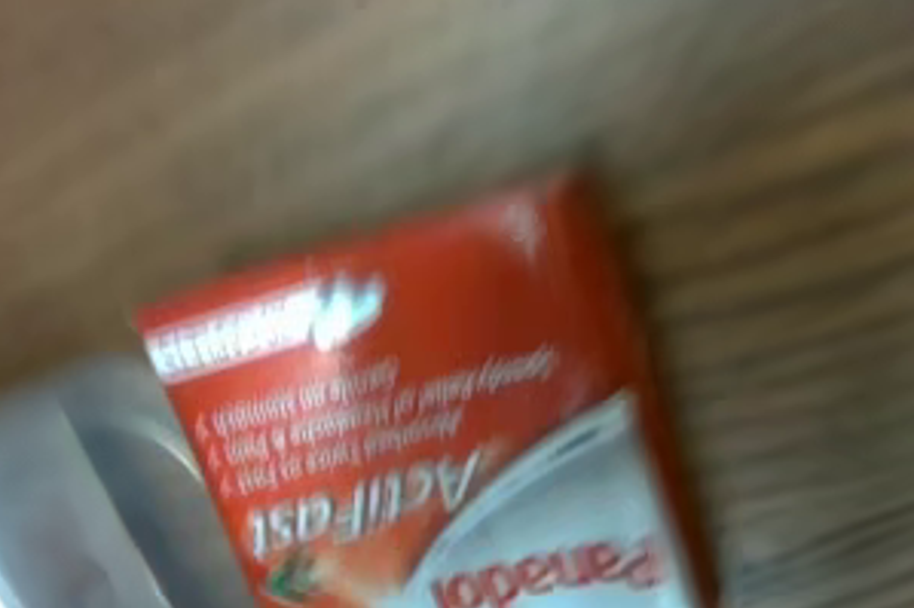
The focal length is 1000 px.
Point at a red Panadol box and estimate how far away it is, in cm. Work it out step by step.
Location: (408, 377)
Endpoints: (239, 558), (666, 428)
Size in the image = sqrt((666 - 239)^2 + (558 - 428)^2) = 446 px
Physical size ≈ 6.7 cm
Distance = focal length * physical size / size in the image = 1000 * 6.7 / 446 = 15.0 cm
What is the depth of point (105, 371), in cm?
18.3
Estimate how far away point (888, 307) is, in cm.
16.1
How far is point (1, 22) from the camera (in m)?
0.166
